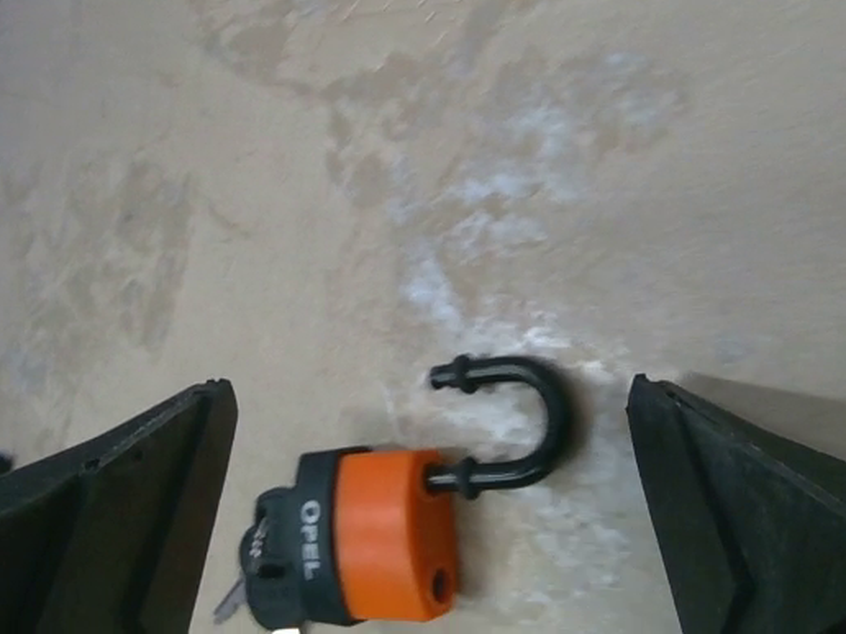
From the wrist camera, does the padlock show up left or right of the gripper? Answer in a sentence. Relative to the end effector, the padlock falls on the left.
